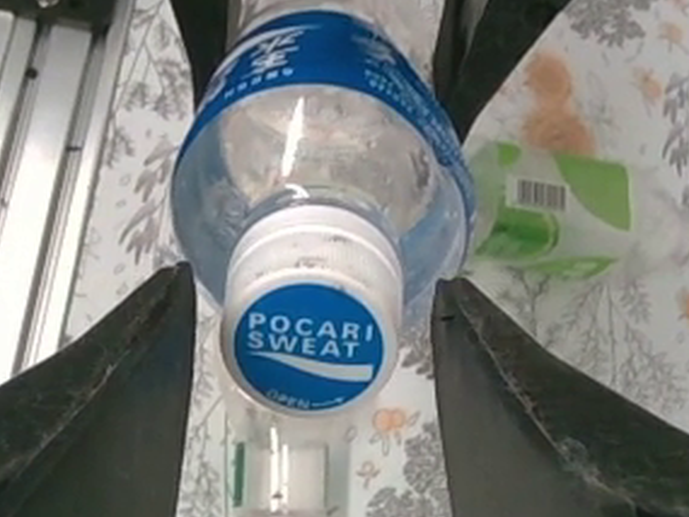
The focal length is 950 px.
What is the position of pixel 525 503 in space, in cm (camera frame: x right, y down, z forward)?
(1.5, 2.0, 8.0)

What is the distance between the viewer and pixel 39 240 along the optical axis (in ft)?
1.55

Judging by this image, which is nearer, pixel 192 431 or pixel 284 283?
pixel 284 283

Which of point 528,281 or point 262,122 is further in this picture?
point 528,281

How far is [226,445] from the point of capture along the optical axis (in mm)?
465

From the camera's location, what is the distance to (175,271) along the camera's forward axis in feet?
0.48

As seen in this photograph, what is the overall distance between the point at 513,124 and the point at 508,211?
0.331ft

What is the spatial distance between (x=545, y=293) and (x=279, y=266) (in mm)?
395

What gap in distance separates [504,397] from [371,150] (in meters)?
0.09

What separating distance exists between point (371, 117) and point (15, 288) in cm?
33.3

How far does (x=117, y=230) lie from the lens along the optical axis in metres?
0.48

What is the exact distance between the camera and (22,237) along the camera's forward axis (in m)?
0.47

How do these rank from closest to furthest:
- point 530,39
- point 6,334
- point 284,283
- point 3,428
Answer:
point 3,428
point 284,283
point 530,39
point 6,334

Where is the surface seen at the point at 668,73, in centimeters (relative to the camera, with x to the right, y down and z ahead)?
(20.2, -11.6, 59.0)

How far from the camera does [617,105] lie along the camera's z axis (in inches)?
22.58

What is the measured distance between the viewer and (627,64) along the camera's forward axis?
1.919 feet

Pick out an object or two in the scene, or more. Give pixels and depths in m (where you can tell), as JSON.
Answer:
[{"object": "blue label", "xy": [332, 54], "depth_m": 0.187}, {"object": "green-labelled bottle", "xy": [549, 204], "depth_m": 0.476}, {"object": "uncapped clear bottle", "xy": [284, 481]}]

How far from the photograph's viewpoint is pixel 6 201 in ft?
1.56
